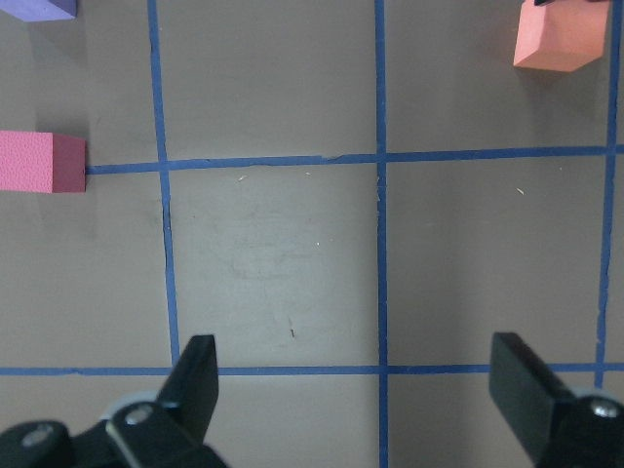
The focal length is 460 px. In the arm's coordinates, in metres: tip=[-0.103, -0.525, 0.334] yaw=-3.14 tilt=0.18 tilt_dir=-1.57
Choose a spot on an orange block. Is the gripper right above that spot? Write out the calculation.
Orange block: at (560, 33)
Where the gripper would land: (338, 260)
Offset right in the picture ≈ 0.202 m
Offset up in the picture ≈ 0.210 m
Picture right, in the arm's axes = (cos(yaw), sin(yaw)) = (cos(-3.14), sin(-3.14)) = (-1.000, -0.002)
Picture up, in the arm's axes = (-sin(yaw), cos(yaw)) = (0.002, -1.000)
Move = offset right × picture right + offset up × picture up = 0.202 × (-1.000, -0.002) + 0.210 × (0.002, -1.000) = (-0.202, -0.210) m
Goal = tip + move = (-0.103, -0.525) + (-0.202, -0.210) = (-0.305, -0.735) m
Length of the move = √((-0.202)² + (-0.210)²) = 0.291 m
Lined up (within 0.02 m)? 0.291 ≥ 0.02, so no
